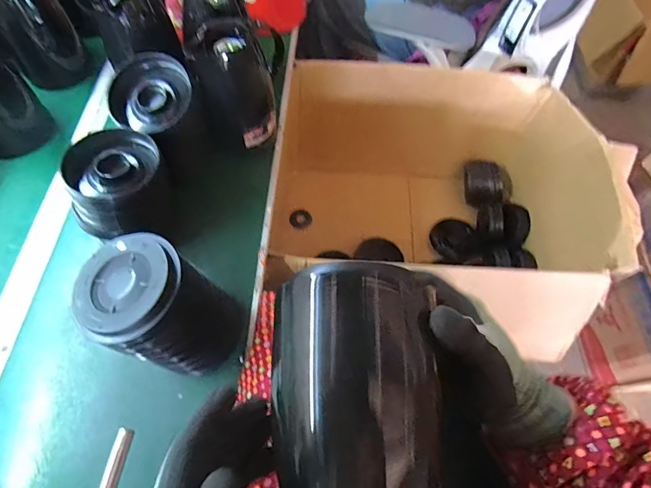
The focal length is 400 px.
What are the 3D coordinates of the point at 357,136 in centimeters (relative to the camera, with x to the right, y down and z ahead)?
(8.4, -29.5, 110.1)

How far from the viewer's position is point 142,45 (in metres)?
0.641

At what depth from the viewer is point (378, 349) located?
0.287m

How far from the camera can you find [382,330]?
29.2 cm

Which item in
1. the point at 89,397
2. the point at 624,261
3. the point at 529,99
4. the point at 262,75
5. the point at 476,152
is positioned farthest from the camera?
the point at 476,152

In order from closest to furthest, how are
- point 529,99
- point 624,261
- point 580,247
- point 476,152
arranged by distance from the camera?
point 624,261 → point 580,247 → point 529,99 → point 476,152

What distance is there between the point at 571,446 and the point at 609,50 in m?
1.966

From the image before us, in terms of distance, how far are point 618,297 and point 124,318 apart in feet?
4.460

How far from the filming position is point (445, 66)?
0.972 m

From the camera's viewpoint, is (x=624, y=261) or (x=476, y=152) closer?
(x=624, y=261)

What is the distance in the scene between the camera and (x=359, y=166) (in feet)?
3.751

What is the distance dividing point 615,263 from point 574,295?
87 millimetres

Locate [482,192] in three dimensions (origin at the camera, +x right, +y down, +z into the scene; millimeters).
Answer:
(383, -126, 1014)

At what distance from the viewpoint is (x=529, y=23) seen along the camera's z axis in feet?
2.733

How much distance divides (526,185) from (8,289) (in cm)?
110.0

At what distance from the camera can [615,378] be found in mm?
1249

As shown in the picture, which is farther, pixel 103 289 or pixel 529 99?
pixel 529 99

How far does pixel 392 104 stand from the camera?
105.4cm

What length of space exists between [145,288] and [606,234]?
2.612 ft

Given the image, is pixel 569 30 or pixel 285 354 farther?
pixel 569 30

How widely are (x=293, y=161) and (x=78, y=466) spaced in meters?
0.815

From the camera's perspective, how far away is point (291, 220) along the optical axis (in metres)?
1.110

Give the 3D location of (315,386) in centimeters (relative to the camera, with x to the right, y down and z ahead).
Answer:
(-0.7, 9.8, 27.5)
